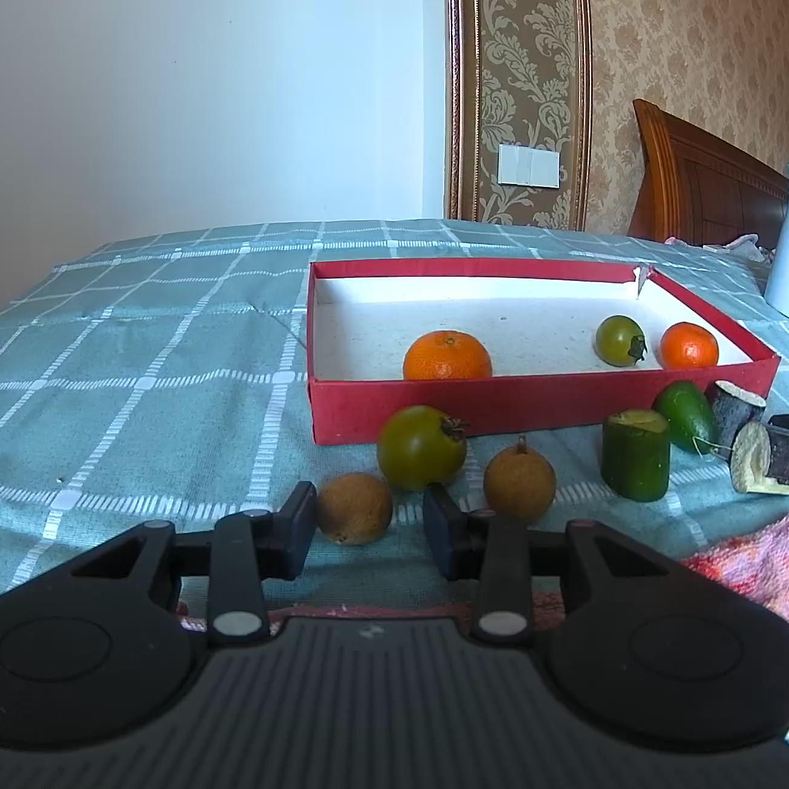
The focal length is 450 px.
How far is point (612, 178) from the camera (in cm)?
103.7
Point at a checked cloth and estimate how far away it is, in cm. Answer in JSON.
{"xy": [139, 339], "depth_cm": 30.8}
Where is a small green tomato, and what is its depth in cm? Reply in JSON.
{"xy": [619, 339], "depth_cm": 25.6}
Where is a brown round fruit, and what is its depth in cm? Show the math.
Pixel: (354, 508)
Edge pixels: (355, 473), (355, 545)
Size in the image = 545 - 473 = 72 px
Real size ~ 2.5 cm
Distance from the camera = focal length * real size / size in the image = 450 * 2.5 / 72 = 15.6 cm
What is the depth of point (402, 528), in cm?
16.2
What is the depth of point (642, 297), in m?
0.38
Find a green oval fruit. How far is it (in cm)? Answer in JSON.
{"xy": [685, 414], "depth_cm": 18.8}
